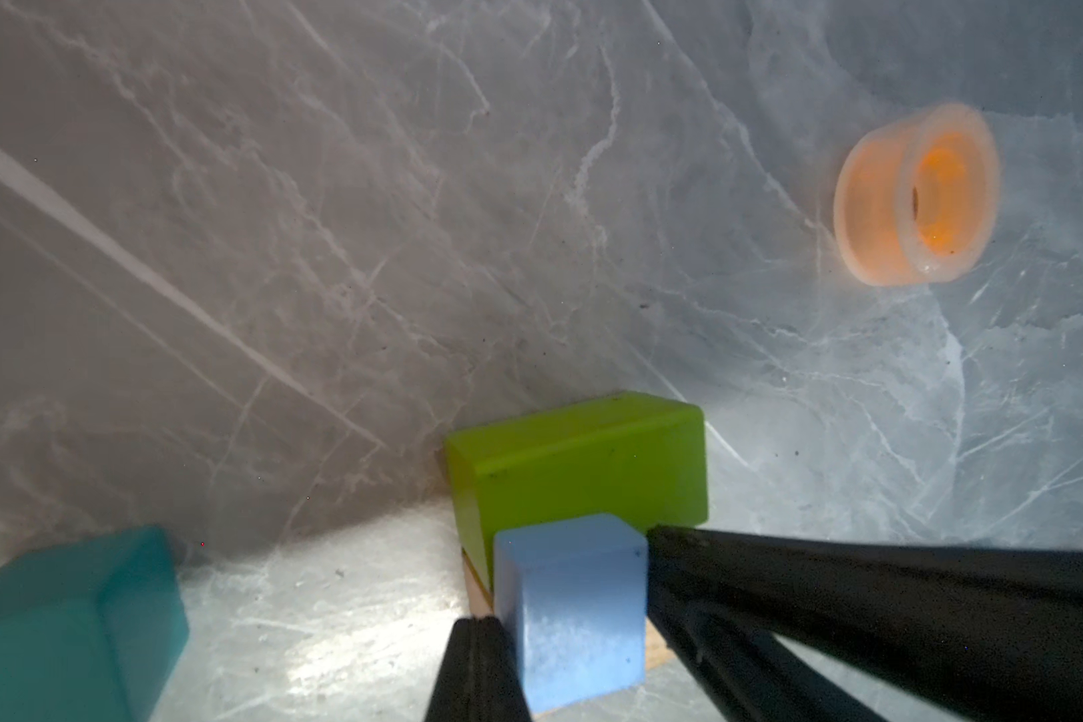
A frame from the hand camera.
| the light blue cube at pixel <570, 612> width estimate (cm) | 3.0 |
| farther item, the marble tabletop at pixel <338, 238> vs the teal cube at pixel <33, 660> | marble tabletop |
